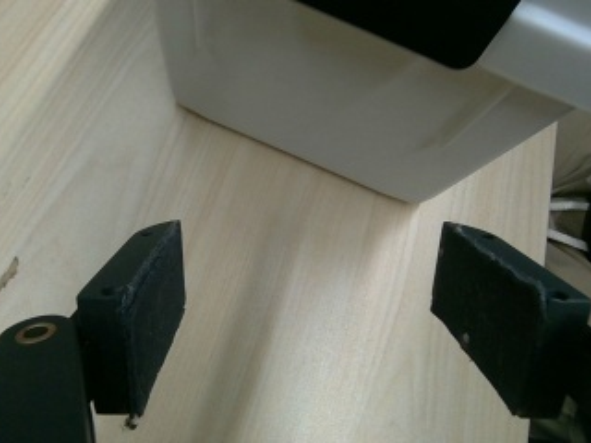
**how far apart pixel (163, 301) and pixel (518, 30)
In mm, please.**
approx. 107mm

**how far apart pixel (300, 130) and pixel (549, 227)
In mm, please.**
approx. 263mm

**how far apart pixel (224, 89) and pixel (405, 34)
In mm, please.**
approx. 104mm

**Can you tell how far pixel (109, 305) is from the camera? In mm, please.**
approx. 66mm

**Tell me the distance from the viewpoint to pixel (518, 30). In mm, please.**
approx. 101mm

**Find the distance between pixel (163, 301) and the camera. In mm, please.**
approx. 85mm

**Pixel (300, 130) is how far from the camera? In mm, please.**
approx. 197mm

